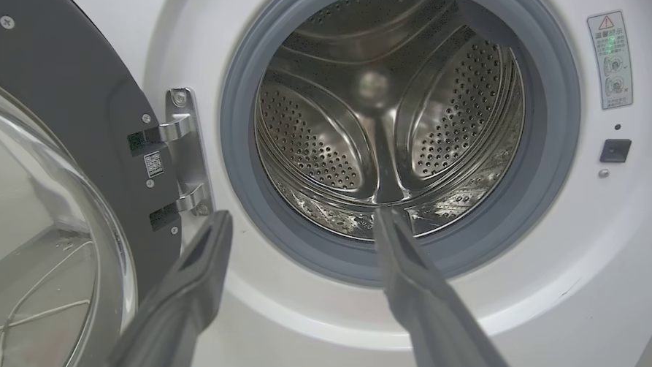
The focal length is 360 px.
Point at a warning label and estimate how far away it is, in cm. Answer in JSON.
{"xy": [607, 24], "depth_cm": 28.4}
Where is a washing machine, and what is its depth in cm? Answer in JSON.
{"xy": [548, 129], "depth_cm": 32.7}
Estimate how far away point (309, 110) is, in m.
0.74
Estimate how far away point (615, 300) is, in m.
0.38
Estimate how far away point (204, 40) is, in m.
0.34
